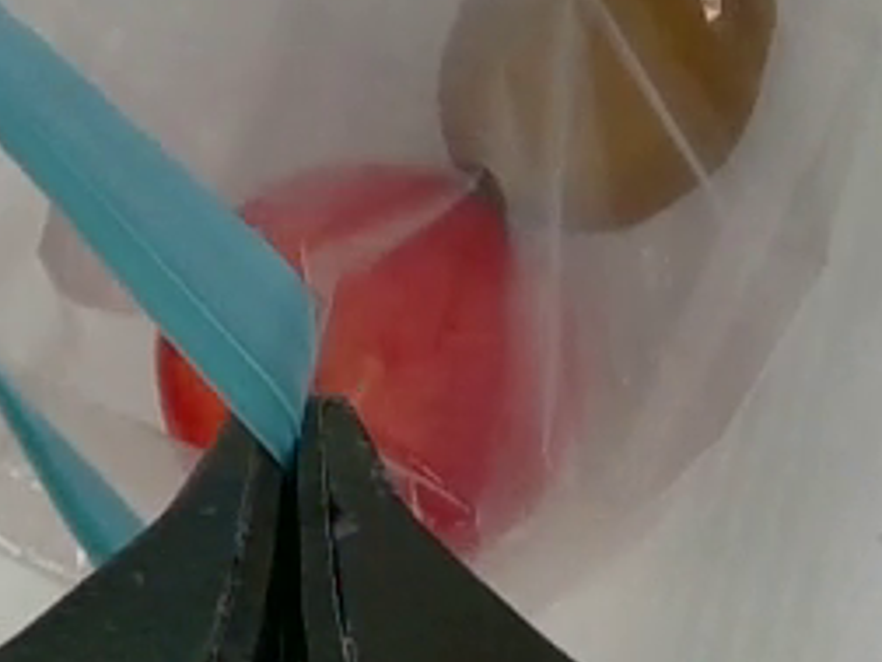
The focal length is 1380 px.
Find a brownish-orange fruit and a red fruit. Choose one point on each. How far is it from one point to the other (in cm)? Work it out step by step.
Brownish-orange fruit: at (603, 68), depth ≈ 29.6 cm
Red fruit: at (474, 338), depth ≈ 27.8 cm
Offset across the image ≈ 6.4 cm
Depth offset = 29.6 − 27.8 = 1.8 cm
Straight-line distance = √(offset across the image² + depth offset²) = √(6.4² + 1.8²) = 6.6 cm
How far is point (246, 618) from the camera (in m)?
0.087
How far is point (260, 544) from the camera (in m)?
0.100
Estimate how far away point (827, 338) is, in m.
0.287
